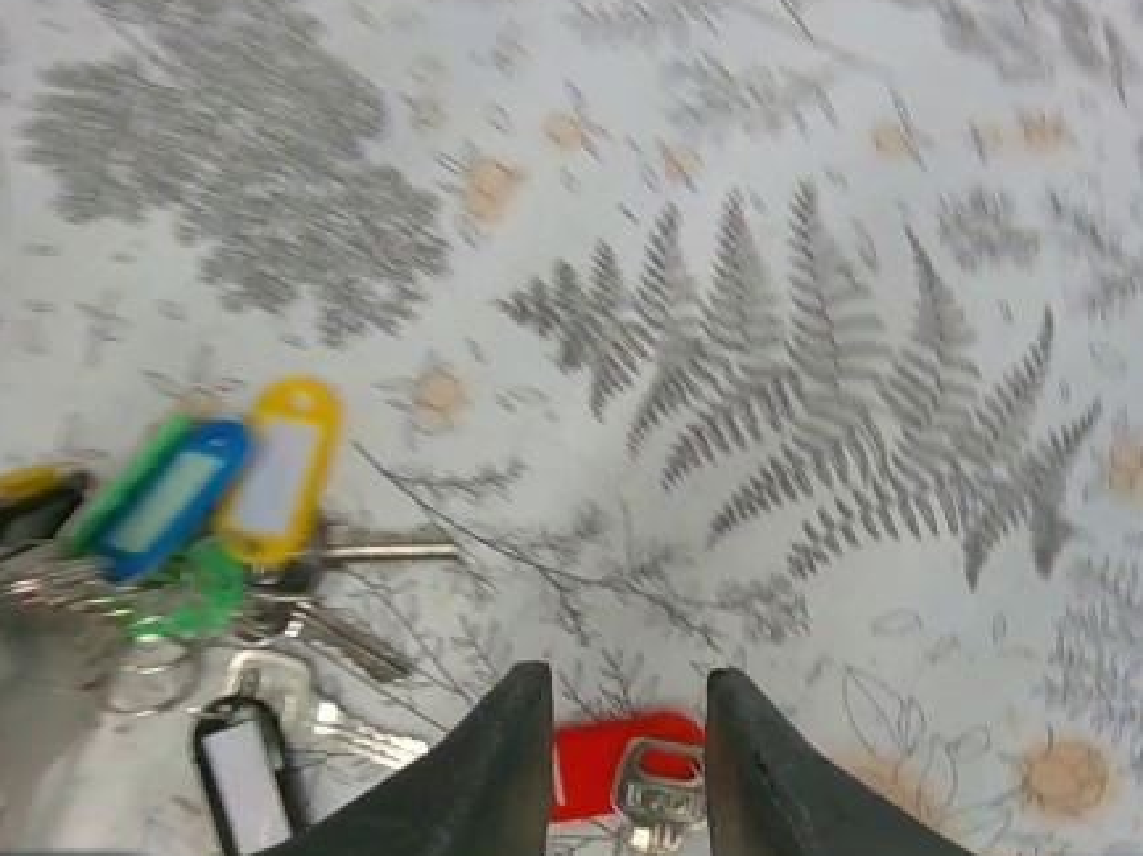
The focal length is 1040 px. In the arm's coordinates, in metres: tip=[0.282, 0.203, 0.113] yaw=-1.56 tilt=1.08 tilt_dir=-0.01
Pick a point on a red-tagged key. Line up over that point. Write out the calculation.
Red-tagged key: at (584, 749)
Spot straight below the gripper: (619, 726)
Gap right in the picture ~ -0.008 m
Gap up in the picture ~ -0.005 m
Picture right, in the arm's axes = (cos(yaw), sin(yaw)) = (cos(-1.56), sin(-1.56)) = (0.011, -1.000)
Picture up, in the arm's axes = (-sin(yaw), cos(yaw)) = (1.000, 0.011)
Move = gap right * picture right + gap up * picture up = -0.008 * (0.011, -1.000) + (-0.005) * (1.000, 0.011) = (-0.005, 0.008) m
New position = tip + move = (0.282, 0.203) + (-0.005, 0.008) = (0.277, 0.211) m
Distance to move = sqrt((-0.005)**2 + 0.008**2) = 0.009 m
Lined up already (within 0.02 m)? 0.009 < 0.02, so yes
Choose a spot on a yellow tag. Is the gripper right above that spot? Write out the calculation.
Yellow tag: at (267, 519)
Spot straight below the gripper: (619, 726)
Gap right in the picture ~ -0.085 m
Gap up in the picture ~ 0.051 m
Picture right, in the arm's axes = (cos(yaw), sin(yaw)) = (cos(-1.56), sin(-1.56)) = (0.011, -1.000)
Picture up, in the arm's axes = (-sin(yaw), cos(yaw)) = (1.000, 0.011)
Move = gap right * picture right + gap up * picture up = -0.085 * (0.011, -1.000) + 0.051 * (1.000, 0.011) = (0.050, 0.086) m
New position = tip + move = (0.282, 0.203) + (0.050, 0.086) = (0.332, 0.289) m
Distance to move = sqrt(0.050**2 + 0.086**2) = 0.099 m
Lined up (within 0.02 m)? 0.099 >= 0.02, so no
